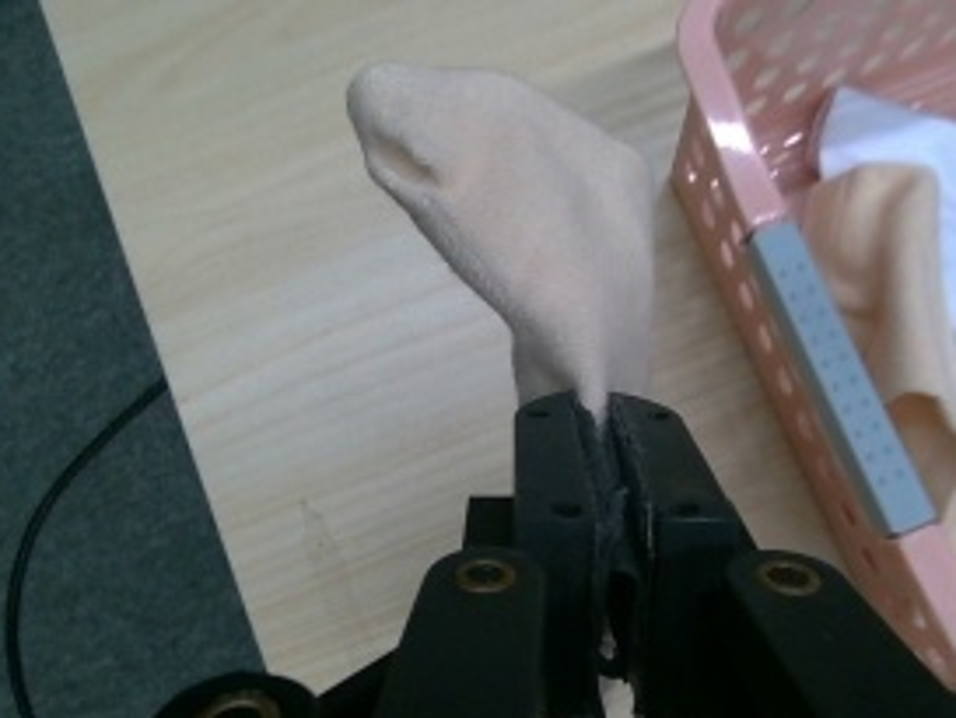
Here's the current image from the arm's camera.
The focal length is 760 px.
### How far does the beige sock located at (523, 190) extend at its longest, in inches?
Best guess, 2.6 in.

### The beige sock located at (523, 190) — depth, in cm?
Somewhere near 12.4 cm.

